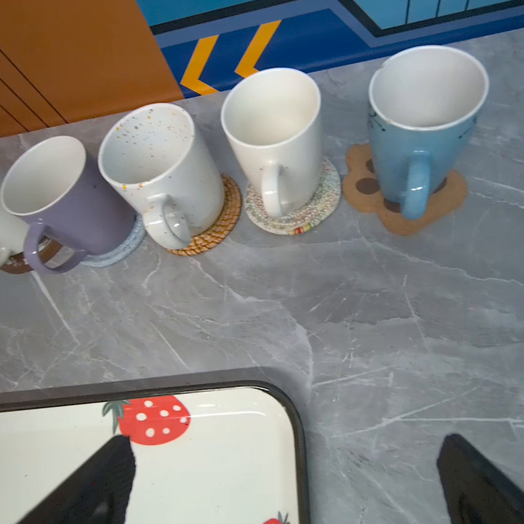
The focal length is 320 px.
4 cm: is the white cup at (271, 107) wider than that? Answer: Yes.
Let's figure out how wide the blue cup at (429, 85) is. Round it. Answer: Roughly 8 cm.
What's the depth to the white cup at (271, 107)? Round it. Answer: Roughly 29 cm.
From this vantage point, how far off is the blue cup at (429, 85)? Round it. Answer: Roughly 26 cm.
